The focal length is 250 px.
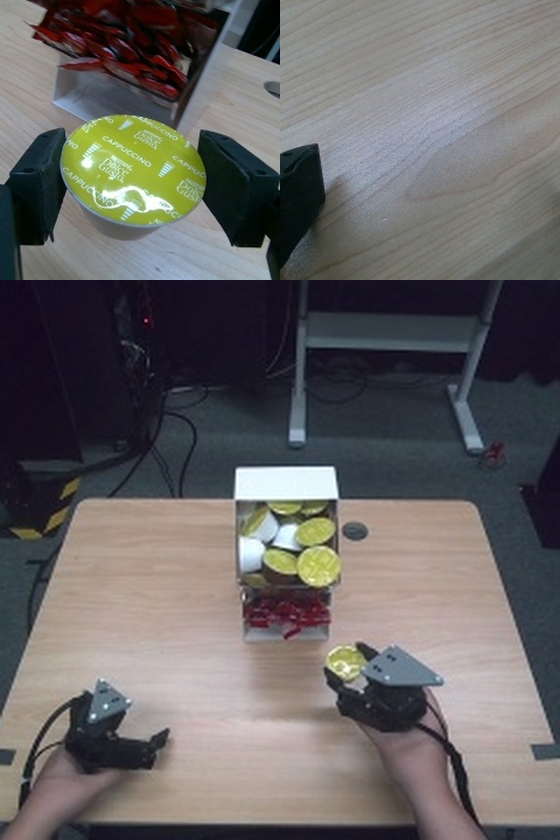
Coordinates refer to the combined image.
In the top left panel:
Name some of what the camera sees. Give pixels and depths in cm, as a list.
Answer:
- cappuccino capsule [132, 167]: 8.6 cm

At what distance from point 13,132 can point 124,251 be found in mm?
148

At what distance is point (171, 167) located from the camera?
89mm

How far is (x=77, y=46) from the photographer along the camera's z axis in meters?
0.177

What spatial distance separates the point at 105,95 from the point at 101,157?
212 millimetres

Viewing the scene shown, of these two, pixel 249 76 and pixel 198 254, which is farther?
pixel 249 76

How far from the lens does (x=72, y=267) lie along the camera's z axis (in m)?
0.159

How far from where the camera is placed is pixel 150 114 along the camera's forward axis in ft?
0.909

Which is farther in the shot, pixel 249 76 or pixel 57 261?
pixel 249 76

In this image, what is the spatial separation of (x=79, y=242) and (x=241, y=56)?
39.3 centimetres

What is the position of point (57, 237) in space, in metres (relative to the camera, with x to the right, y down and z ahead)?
(-0.057, 0.068, 0.170)

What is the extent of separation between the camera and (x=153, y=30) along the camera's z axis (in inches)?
6.69

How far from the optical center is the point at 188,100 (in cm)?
20.0

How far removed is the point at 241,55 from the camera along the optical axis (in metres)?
0.438

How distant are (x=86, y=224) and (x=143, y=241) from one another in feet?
0.137

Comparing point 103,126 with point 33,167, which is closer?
point 33,167

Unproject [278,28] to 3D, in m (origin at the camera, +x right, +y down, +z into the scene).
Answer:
(0.847, -0.690, 1.668)

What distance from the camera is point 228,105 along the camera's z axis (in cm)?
32.4
